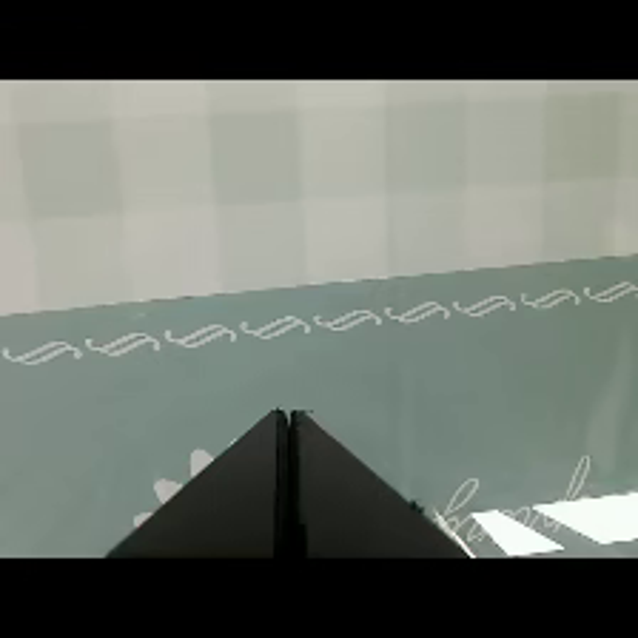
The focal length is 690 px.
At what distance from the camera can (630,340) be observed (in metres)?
0.363

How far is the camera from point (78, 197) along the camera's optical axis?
0.951 feet

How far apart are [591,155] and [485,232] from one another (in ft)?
0.209

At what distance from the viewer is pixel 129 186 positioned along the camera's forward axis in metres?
0.293

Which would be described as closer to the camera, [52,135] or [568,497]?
[52,135]

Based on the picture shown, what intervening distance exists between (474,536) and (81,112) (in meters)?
0.289

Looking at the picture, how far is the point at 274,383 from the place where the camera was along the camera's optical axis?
0.328 metres

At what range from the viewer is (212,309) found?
12.34 inches

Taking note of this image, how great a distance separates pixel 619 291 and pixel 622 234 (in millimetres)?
30

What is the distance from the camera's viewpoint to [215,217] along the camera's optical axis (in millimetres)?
303

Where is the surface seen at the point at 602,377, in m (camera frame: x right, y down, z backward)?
(0.163, 0.025, -0.365)

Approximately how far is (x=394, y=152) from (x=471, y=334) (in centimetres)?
9.9

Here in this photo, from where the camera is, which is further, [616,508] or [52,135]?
[616,508]

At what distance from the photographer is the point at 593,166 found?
33.4 cm

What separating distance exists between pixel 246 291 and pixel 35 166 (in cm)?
10.4

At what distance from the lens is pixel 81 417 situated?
31.3cm

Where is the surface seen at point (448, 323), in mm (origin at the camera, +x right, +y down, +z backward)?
(75, -3, -339)

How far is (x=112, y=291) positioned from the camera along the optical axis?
30.3 centimetres

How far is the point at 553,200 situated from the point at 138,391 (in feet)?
0.720

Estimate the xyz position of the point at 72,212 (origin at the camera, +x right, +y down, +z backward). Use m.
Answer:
(-0.096, -0.050, -0.291)

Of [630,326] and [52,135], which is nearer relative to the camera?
[52,135]
